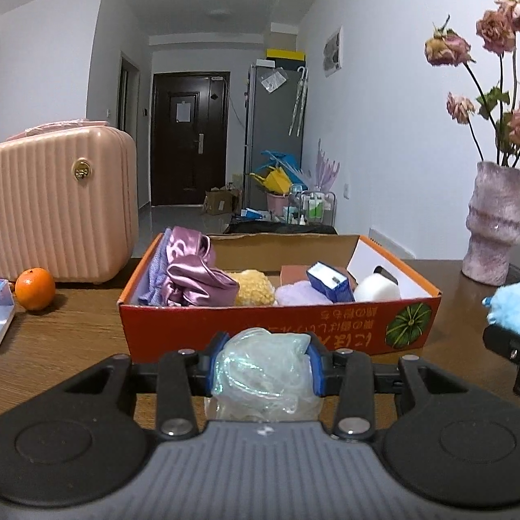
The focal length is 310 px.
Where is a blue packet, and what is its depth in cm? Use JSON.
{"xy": [329, 280], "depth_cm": 31.9}
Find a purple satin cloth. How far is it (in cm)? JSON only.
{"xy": [193, 272], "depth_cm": 26.4}
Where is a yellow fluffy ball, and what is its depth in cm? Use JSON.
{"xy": [254, 287], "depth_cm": 34.5}
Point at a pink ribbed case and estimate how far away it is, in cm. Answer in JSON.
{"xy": [51, 207], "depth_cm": 34.7}
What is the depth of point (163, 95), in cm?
390.7
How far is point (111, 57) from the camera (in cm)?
223.7
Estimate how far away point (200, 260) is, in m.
0.27
